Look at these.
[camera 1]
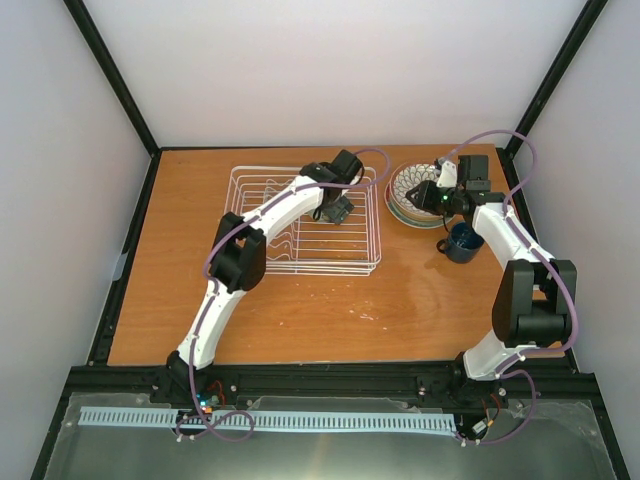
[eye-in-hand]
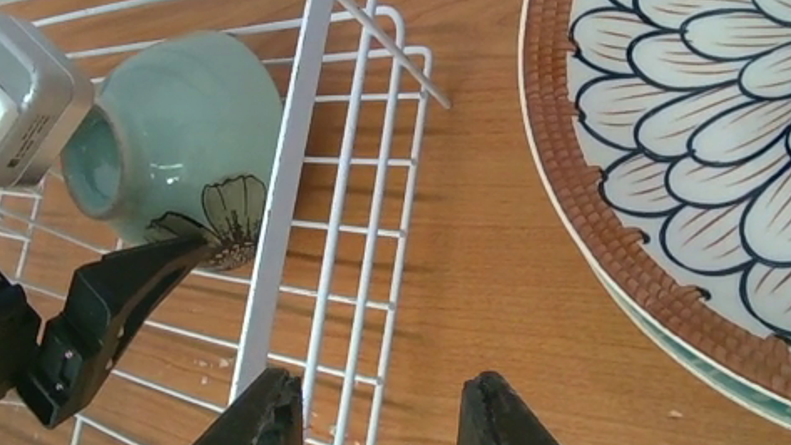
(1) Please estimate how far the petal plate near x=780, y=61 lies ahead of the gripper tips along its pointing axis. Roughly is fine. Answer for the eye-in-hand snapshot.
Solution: Approximately 11 cm.
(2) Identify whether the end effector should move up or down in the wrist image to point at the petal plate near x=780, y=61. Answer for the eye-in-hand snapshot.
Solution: Up.
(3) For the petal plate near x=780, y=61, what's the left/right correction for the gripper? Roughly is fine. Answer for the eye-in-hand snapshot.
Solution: Right by 11 cm.
